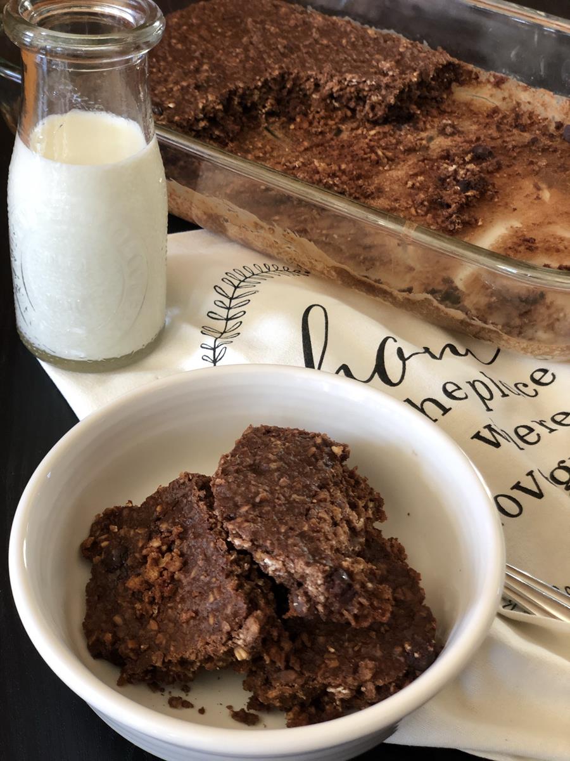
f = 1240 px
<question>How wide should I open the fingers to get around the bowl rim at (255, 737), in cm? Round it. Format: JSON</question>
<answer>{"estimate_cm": 14}</answer>
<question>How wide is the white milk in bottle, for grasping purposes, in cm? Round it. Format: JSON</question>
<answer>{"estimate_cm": 6}</answer>
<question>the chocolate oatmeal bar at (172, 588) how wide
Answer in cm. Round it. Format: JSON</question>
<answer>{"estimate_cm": 6}</answer>
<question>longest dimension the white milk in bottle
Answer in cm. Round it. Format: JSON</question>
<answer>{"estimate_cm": 10}</answer>
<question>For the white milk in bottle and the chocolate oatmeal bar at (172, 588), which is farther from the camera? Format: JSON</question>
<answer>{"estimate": "white milk in bottle"}</answer>
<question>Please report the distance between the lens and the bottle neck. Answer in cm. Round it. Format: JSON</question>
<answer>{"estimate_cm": 46}</answer>
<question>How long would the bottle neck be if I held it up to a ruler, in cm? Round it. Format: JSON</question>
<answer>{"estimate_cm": 5}</answer>
